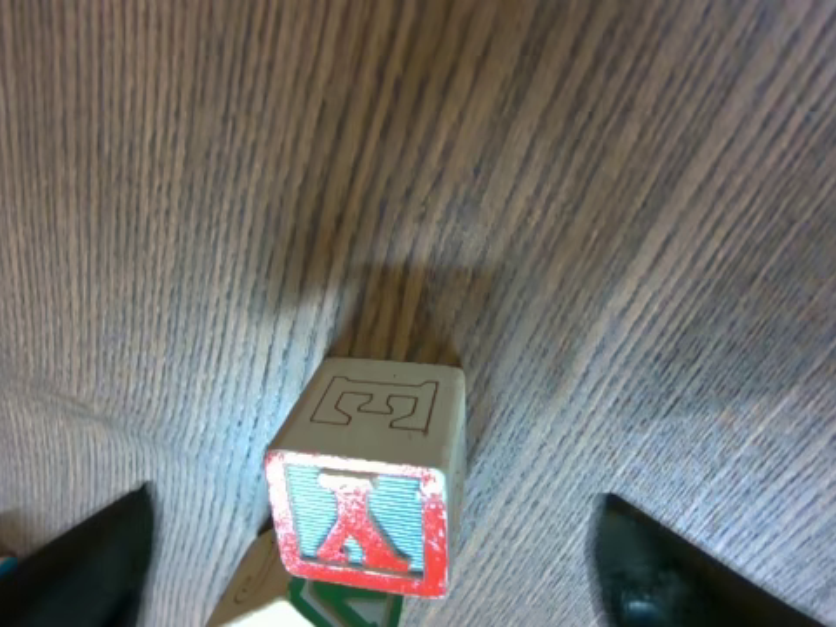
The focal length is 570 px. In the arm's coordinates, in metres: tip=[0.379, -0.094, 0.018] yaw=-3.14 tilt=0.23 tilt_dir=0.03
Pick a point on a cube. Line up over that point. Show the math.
Cube: pixel (366, 451)
Going straight down, the gripper lands at: (373, 519)
Gap right in the picture ≈ -0.001 m
Gap up in the picture ≈ 0.014 m
Picture right, in the arm's axes = (cos(yaw), sin(yaw)) = (cos(-3.14), sin(-3.14)) = (-1.000, -0.002)
Picture up, in the arm's axes = (-sin(yaw), cos(yaw)) = (0.002, -1.000)
Move = gap right * picture right + gap up * picture up = -0.001 * (-1.000, -0.002) + 0.014 * (0.002, -1.000) = (0.001, -0.014) m
Goal = tip + move = (0.379, -0.094) + (0.001, -0.014) = (0.380, -0.108) m
Distance to move = sqrt(0.001^2 + (-0.014)^2) = 0.014 m
Already lined up (within 0.02 m)? 0.014 < 0.02, so yes
